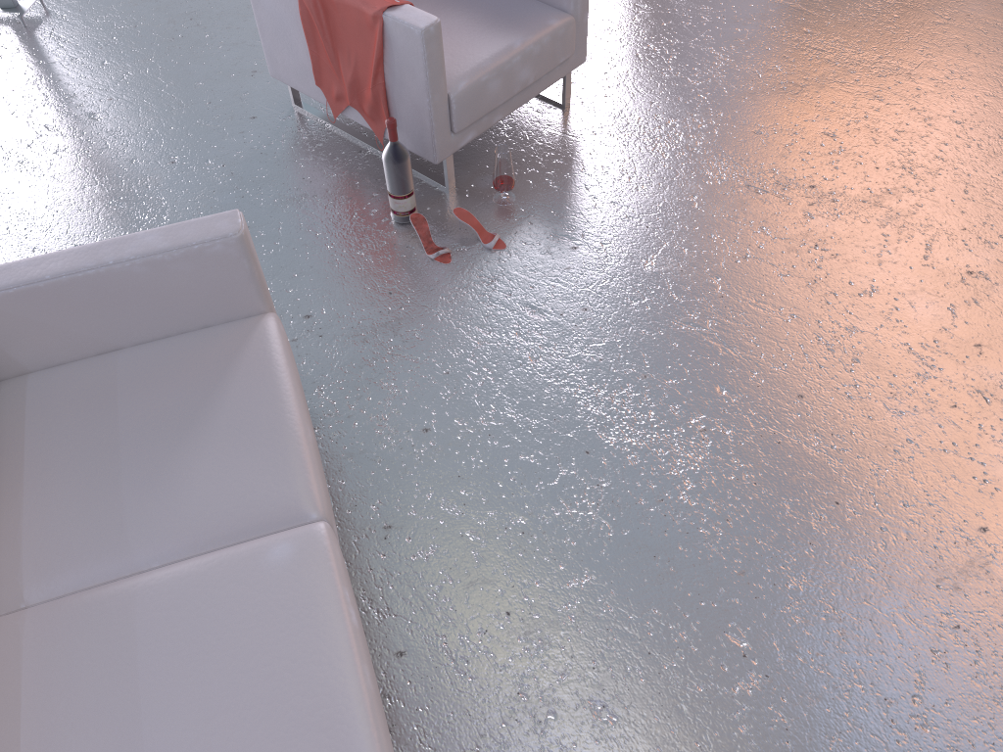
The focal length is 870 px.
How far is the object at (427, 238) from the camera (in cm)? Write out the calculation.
Edge pixels: (411, 213), (449, 263)
Actual size: about 23.1 cm
Size in pixels = sqrt((449 - 411)^2 + (263 - 213)^2) = 63 px
Distance = focal length * actual size / size in pixels = 870 * 23.1 / 63 = 319.0 cm
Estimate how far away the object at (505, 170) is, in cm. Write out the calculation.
Edge pixels: (503, 143), (503, 204)
Actual size: about 23.5 cm
Size in pixels = 204 - 143 = 61 px
Distance = focal length * actual size / size in pixels = 870 * 23.5 / 61 = 335.2 cm
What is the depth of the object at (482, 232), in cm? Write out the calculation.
Edge pixels: (458, 207), (501, 250)
Actual size: about 22.8 cm
Size in pixels = sqrt((501 - 458)^2 + (250 - 207)^2) = 61 px
Distance = focal length * actual size / size in pixels = 870 * 22.8 / 61 = 325.2 cm
